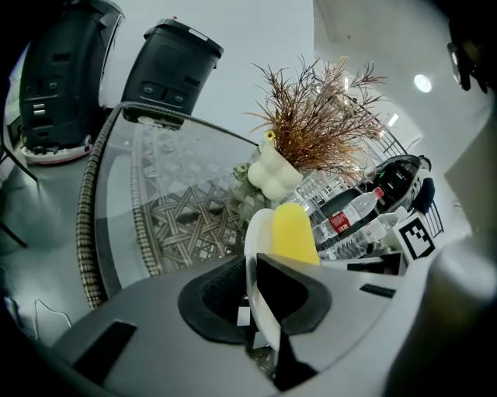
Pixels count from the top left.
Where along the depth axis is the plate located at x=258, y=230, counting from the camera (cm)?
12.6 centimeters.

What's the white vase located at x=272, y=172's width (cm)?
8.5 centimeters.

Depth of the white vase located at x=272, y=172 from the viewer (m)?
0.204 meters.

